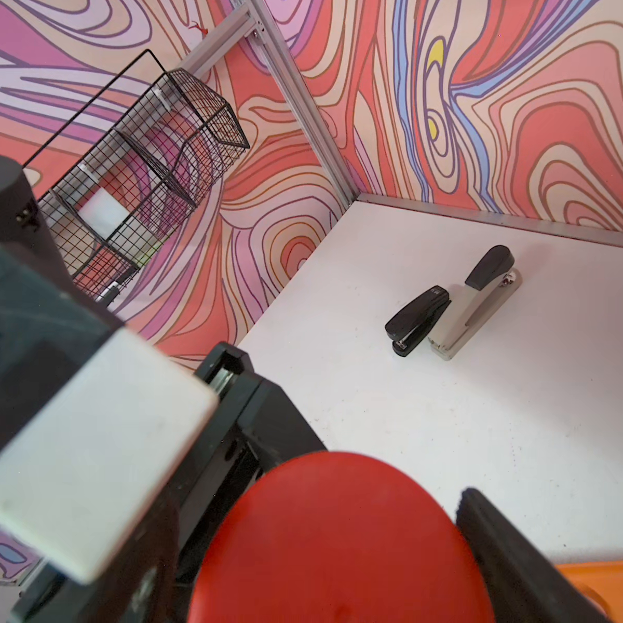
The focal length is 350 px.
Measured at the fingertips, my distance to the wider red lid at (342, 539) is 1.6 cm.
